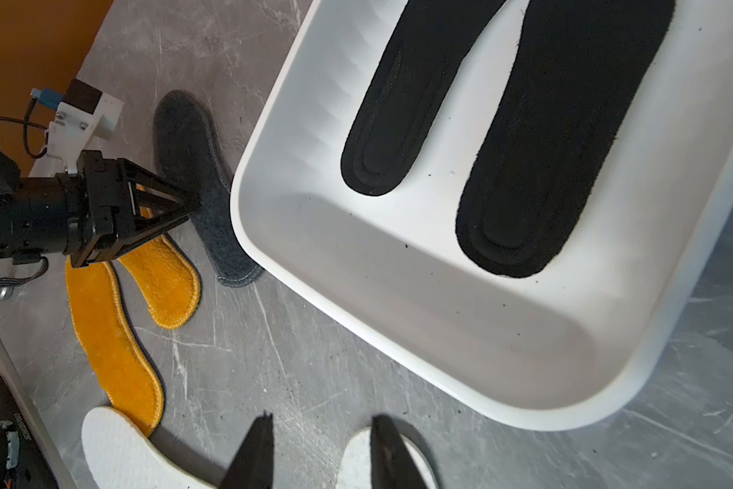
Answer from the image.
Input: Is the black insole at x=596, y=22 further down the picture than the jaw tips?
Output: No.
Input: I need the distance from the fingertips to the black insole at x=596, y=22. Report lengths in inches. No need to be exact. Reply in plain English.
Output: 11 inches, roughly.
